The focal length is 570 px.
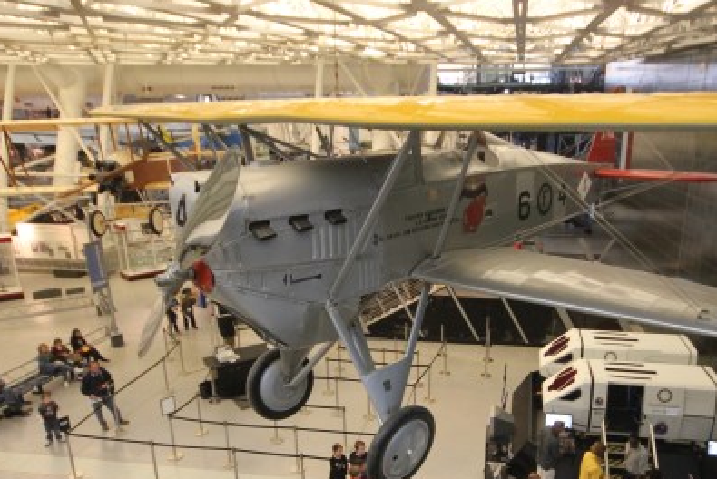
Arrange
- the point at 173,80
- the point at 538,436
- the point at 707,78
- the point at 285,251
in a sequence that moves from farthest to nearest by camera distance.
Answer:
the point at 173,80 > the point at 707,78 > the point at 538,436 > the point at 285,251

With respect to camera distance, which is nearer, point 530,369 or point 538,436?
point 538,436

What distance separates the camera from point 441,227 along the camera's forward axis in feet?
17.0

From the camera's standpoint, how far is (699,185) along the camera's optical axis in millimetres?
10426

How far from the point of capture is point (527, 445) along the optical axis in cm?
720

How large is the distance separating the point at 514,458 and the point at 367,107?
5393 millimetres

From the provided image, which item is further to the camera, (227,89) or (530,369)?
(227,89)

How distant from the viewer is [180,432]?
8845 millimetres

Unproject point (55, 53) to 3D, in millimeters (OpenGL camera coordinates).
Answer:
(-8837, 5400, -18619)

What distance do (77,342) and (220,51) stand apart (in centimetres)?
1133

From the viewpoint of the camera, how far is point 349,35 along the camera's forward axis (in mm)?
15853

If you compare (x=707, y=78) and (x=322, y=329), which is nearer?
(x=322, y=329)

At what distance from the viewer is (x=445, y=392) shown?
9.52 meters

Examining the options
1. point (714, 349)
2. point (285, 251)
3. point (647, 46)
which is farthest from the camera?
point (647, 46)

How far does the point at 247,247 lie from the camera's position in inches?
165

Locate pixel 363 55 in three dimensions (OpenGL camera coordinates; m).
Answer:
(0.30, 6.44, -20.85)

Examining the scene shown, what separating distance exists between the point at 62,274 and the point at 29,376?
8.83 meters

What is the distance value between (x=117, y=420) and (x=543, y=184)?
7.28 meters

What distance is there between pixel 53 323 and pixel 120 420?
6077 millimetres

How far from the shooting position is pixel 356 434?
778 centimetres

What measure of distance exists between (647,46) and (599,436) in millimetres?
12669

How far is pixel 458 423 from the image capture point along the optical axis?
8.53m

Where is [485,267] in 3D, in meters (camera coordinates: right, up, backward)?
(1.11, -0.25, -4.82)
